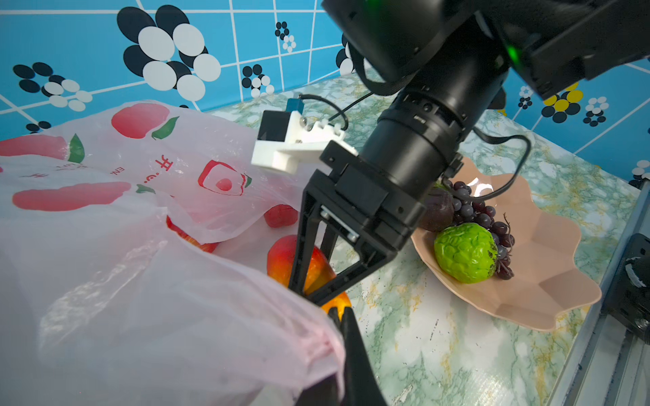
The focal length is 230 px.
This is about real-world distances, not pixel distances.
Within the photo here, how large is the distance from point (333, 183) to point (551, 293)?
13.32 inches

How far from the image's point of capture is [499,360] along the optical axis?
10.71 inches

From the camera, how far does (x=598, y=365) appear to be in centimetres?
27.8

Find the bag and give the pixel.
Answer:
[141, 281]

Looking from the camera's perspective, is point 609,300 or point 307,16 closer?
point 609,300

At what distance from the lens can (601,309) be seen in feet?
1.05

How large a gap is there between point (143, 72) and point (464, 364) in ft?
2.30

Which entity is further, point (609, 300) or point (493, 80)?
point (609, 300)

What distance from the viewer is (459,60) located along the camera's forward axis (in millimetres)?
133

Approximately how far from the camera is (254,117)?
1.732 ft

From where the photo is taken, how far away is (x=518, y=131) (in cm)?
59.6

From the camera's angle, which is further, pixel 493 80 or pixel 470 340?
pixel 470 340

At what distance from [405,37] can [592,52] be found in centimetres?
8.3

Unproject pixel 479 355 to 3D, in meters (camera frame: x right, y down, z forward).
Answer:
(0.169, 0.188, 0.274)

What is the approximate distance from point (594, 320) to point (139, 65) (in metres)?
0.85

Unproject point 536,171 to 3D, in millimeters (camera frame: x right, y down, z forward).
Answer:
(432, -34, 500)

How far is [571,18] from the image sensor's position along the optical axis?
0.317ft

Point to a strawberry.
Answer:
(280,215)

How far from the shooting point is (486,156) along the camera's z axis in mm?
516
